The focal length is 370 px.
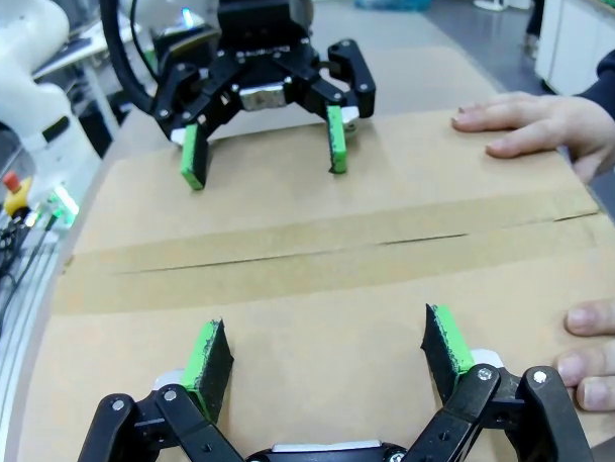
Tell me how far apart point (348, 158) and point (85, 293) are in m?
0.188

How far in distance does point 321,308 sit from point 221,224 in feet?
0.277

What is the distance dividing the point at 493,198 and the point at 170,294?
190 mm

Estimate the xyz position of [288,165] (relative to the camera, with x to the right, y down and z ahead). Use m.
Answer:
(-0.013, -0.044, 0.244)

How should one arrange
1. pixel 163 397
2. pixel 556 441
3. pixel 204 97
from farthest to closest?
1. pixel 204 97
2. pixel 163 397
3. pixel 556 441

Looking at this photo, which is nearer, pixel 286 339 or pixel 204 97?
pixel 286 339

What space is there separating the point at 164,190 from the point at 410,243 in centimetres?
17.1

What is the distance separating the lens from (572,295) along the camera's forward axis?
0.146 meters

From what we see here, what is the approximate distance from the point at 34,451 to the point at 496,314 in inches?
9.13

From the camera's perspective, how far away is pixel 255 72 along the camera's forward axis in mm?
240

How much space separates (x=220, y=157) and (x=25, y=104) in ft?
1.459

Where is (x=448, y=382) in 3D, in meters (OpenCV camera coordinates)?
(0.045, 0.048, 0.105)

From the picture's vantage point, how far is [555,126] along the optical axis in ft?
0.733

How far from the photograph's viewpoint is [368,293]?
0.547 feet

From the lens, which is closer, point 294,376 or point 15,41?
point 294,376

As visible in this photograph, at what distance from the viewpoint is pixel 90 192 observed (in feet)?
1.506

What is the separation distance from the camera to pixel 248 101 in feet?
0.813

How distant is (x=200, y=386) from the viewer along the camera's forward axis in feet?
0.349

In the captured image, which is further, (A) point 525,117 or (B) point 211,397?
(A) point 525,117

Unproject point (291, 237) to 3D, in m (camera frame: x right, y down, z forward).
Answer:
(-0.009, 0.003, 0.198)

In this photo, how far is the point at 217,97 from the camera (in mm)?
240

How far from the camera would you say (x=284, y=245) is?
19.4cm

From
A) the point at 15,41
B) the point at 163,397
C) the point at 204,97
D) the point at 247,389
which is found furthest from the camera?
the point at 15,41
